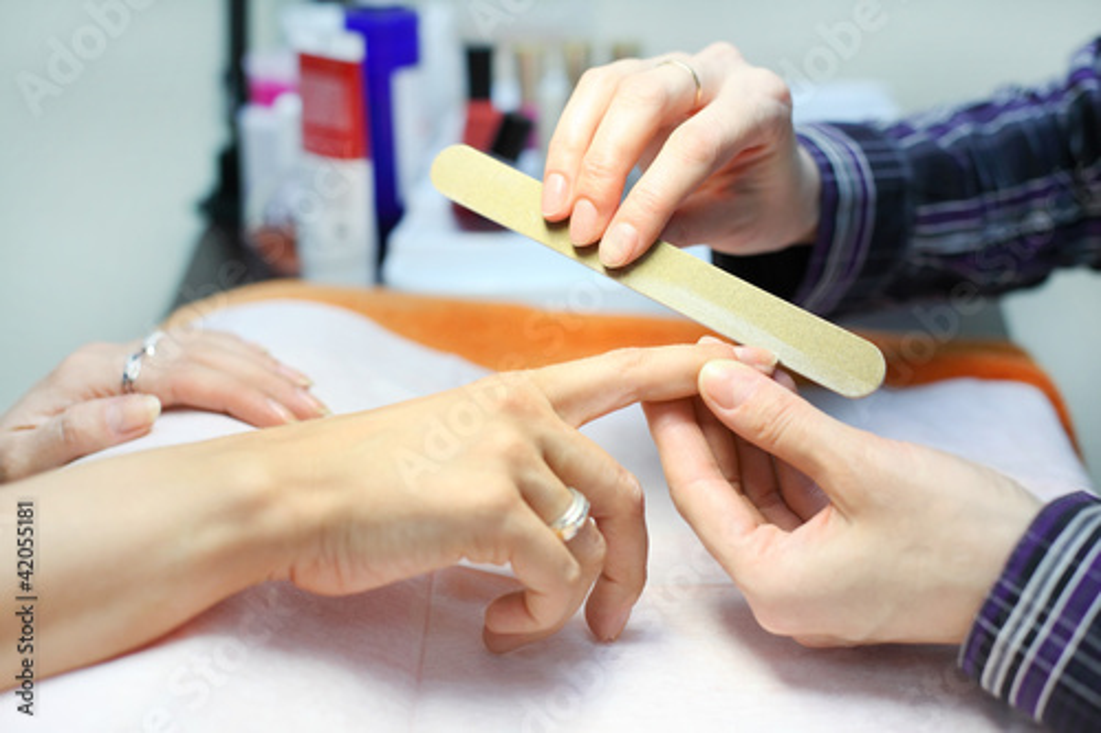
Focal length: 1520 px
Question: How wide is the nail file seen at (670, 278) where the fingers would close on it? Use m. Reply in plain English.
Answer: Around 0.018 m, I'd say.

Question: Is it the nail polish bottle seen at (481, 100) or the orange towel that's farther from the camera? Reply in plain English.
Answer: It's the nail polish bottle.

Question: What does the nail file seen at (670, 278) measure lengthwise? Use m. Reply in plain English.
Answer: I'd guess 0.166 m.

